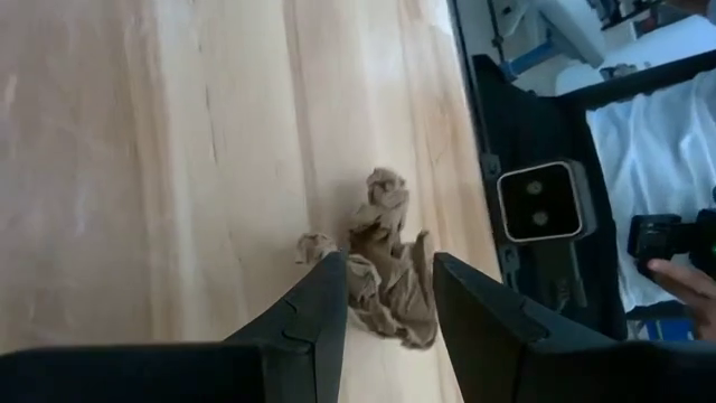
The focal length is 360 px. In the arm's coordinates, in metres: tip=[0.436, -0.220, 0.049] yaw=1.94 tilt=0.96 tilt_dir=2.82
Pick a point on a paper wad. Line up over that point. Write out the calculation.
Paper wad: at (384, 293)
Going straight down, the gripper lands at: (317, 281)
Error right in the picture ≈ 0.015 m
Error up in the picture ≈ -0.006 m
Picture right, in the arm's axes = (cos(yaw), sin(yaw)) = (cos(1.94), sin(1.94)) = (-0.361, 0.933)
Picture up, in the arm's axes = (-sin(yaw), cos(yaw)) = (-0.933, -0.361)
Move = error right × picture right + error up × picture up = 0.015 × (-0.361, 0.933) + (-0.006) × (-0.933, -0.361) = (0.000, 0.016) m
New position = tip + move = (0.436, -0.220) + (0.000, 0.016) = (0.436, -0.204) m
Length of the move = √(0.000² + 0.016²) = 0.016 m
Already lined up (within 0.02 m)? 0.016 < 0.02, so yes
